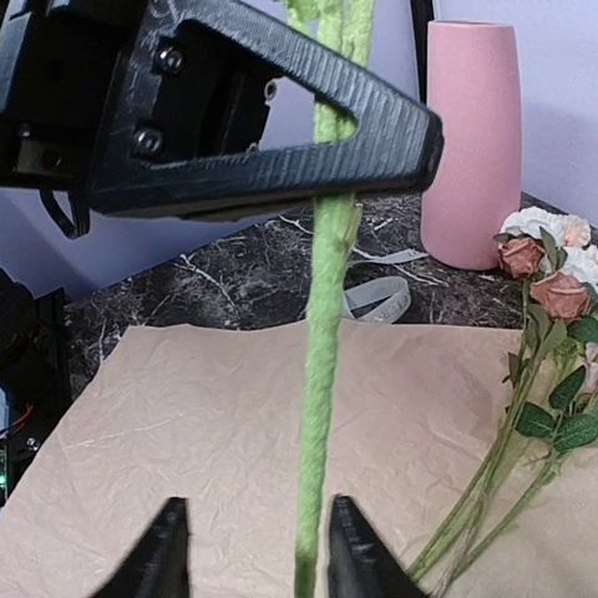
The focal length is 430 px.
From the camera's perspective, if the gripper moves sideways to knock the vase aside, is the gripper side farthest from the vase its left or right?
A: right B: left
Answer: B
If the gripper moved left, as seen from its wrist camera, would that carry it toward the vase?
A: yes B: no
Answer: B
